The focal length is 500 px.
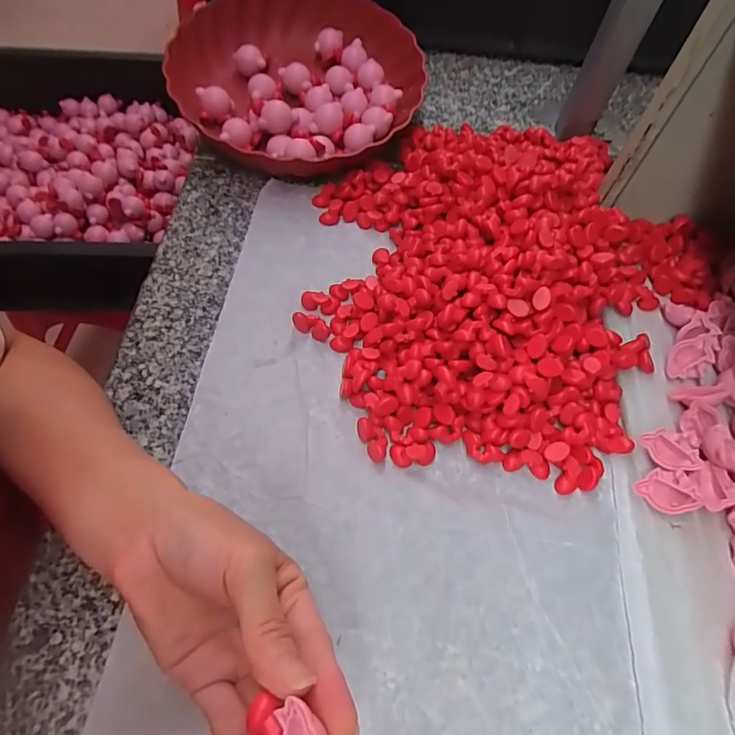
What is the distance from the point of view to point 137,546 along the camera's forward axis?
8.87 inches

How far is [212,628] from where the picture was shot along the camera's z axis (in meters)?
0.230

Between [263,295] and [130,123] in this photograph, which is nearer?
[263,295]

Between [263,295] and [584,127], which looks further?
[584,127]

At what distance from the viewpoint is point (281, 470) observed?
13.00 inches

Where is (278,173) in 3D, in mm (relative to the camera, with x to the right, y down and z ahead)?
(-80, -176, 451)

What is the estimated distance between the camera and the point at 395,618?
11.89 inches

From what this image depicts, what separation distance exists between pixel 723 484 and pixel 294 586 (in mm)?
284

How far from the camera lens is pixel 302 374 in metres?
0.374

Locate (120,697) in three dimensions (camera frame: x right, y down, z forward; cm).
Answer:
(-13.3, 17.7, 26.9)

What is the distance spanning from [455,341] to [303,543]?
0.553ft

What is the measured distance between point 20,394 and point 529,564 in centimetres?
32.8

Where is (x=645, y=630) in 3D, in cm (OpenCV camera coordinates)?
(16.8, 15.9, 31.2)

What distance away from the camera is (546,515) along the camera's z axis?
0.339m

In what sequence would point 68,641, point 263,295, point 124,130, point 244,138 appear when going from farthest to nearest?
1. point 124,130
2. point 244,138
3. point 263,295
4. point 68,641

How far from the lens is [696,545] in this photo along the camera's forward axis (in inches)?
12.91

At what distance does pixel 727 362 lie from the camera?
380 mm

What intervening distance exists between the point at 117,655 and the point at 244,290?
0.260m

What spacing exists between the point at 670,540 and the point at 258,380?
0.296 m

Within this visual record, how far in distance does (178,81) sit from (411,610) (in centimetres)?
50.9

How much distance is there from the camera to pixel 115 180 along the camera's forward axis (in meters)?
0.691

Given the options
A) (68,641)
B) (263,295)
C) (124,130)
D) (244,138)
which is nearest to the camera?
(68,641)

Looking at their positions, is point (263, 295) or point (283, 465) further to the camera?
point (263, 295)
